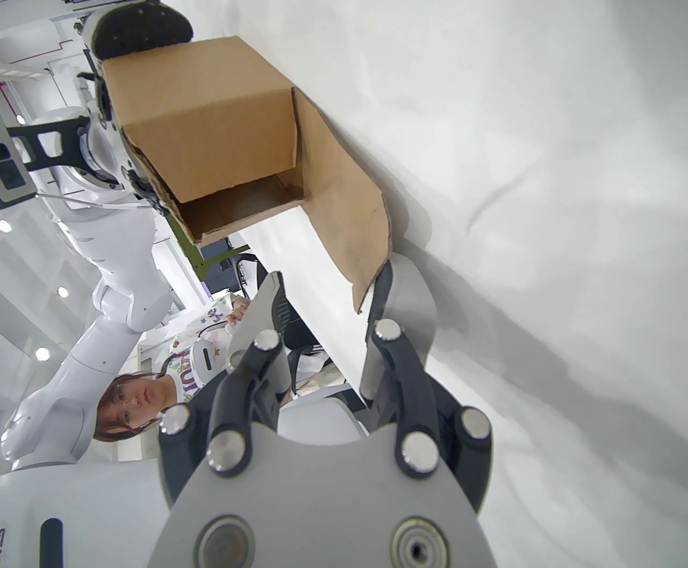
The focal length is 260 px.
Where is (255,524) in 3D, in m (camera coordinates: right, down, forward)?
(-0.016, 0.050, 0.047)

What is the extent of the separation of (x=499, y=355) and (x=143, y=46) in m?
0.23

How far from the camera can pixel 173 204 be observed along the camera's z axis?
139mm

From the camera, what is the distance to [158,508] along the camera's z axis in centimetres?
32.3

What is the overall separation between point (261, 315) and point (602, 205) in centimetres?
10.1

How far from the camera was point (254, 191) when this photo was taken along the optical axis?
17.4 cm

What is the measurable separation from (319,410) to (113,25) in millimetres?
572

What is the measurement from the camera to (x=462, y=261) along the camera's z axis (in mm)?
82

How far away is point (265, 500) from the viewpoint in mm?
50

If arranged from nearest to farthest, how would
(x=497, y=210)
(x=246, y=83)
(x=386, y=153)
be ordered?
(x=497, y=210)
(x=386, y=153)
(x=246, y=83)

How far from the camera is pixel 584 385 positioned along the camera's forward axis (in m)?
0.06

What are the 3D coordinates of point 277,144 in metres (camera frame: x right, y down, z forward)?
(-0.033, -0.072, 0.145)

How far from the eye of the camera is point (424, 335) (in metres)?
0.09

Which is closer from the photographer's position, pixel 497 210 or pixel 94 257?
pixel 497 210

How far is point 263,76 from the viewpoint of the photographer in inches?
5.06

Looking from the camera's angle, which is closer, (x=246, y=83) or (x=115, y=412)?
(x=246, y=83)

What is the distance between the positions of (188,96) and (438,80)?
0.11 m

